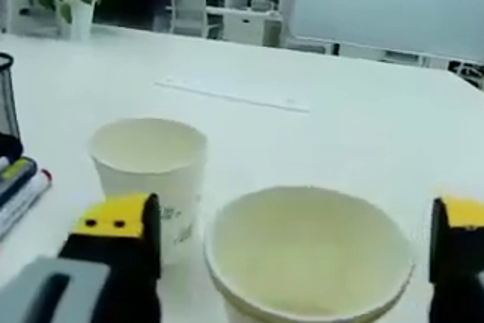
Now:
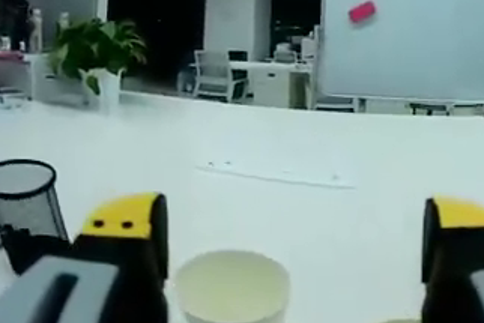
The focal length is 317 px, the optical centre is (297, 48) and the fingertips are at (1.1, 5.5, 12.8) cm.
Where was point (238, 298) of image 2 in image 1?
[152, 155]
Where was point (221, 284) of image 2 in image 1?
[140, 144]
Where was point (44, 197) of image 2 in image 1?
out of view
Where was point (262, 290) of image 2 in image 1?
[178, 151]
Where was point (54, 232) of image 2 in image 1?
[6, 125]
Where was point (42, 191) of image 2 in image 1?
out of view
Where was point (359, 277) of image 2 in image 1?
[302, 186]
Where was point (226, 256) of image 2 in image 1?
[153, 123]
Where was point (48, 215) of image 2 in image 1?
[0, 101]
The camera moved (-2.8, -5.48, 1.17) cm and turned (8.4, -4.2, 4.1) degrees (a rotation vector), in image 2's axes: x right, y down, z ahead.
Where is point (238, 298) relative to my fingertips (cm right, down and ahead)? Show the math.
Same point in image 1: (152, 155)
Lens distortion: too large to triangulate
Depth by eye ≈ 13.8 cm
Right of the camera ≈ -3.4 cm
Down from the camera ≈ 14.4 cm
From the fingertips = (right, down, depth) - fingertips = (-3.4, 14.4, 13.8) - (1.1, 5.5, 12.8) = (-4.5, 8.9, 1.0) cm
Would closing now pinch that exact spot? no
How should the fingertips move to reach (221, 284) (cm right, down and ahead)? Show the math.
Same point in image 1: (140, 144)
Lens distortion: too large to triangulate
Depth by eye ≈ 15.0 cm
Right of the camera ≈ -4.6 cm
Down from the camera ≈ 14.5 cm
From the fingertips = (right, down, depth) - fingertips = (-4.6, 14.5, 15.0) - (1.1, 5.5, 12.8) = (-5.7, 9.0, 2.2) cm
Would closing now pinch that exact spot? no
